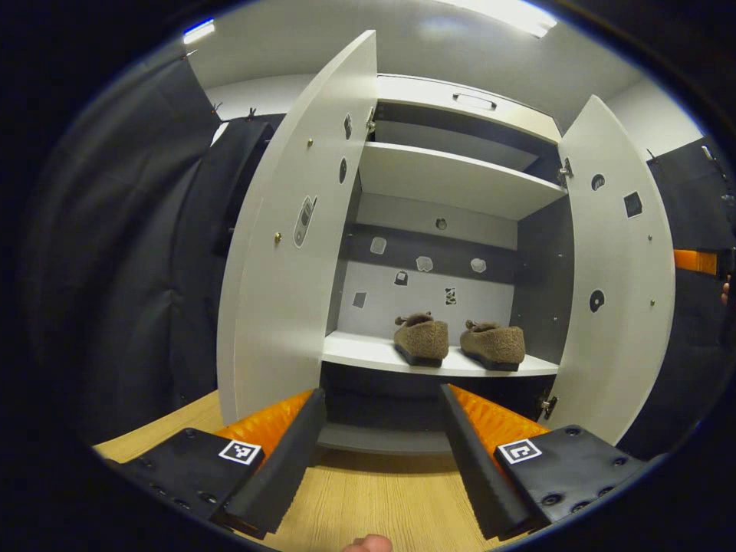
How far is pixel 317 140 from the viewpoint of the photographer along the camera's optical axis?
0.187 m

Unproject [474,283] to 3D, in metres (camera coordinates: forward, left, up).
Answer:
(0.645, -0.301, -0.023)

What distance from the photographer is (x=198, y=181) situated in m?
0.776

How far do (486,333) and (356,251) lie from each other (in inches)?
16.18

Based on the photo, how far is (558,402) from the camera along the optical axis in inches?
12.11

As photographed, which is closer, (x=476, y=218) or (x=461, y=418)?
(x=461, y=418)

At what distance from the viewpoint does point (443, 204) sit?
0.653m

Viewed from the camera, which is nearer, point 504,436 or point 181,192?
point 504,436

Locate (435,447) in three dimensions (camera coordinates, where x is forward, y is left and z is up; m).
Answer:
(0.370, -0.132, -0.396)

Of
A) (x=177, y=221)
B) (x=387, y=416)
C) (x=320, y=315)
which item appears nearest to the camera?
(x=320, y=315)

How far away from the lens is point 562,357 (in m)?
0.352

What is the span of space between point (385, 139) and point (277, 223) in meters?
0.610

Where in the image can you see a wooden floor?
[375, 506]

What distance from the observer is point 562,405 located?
293mm

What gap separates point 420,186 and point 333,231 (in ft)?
1.177

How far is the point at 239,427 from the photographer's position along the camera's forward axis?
0.272 feet

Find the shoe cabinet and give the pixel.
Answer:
(463, 104)

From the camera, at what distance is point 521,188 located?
45.0cm

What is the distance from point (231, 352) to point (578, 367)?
0.513 meters
